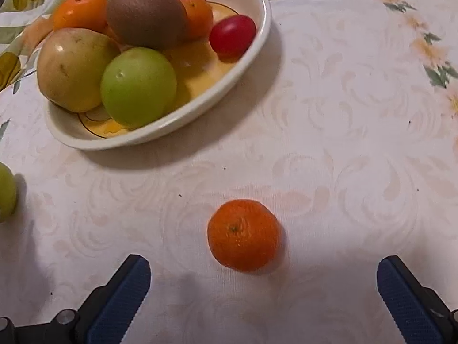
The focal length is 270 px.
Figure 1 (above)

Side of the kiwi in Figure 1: left.
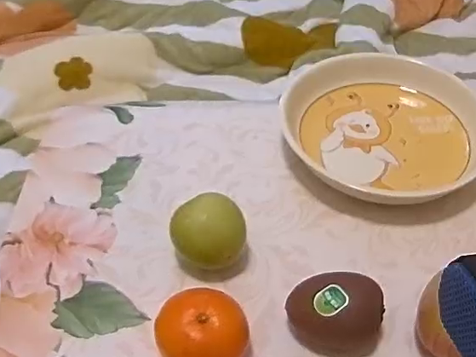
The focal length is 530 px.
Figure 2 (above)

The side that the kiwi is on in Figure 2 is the right.
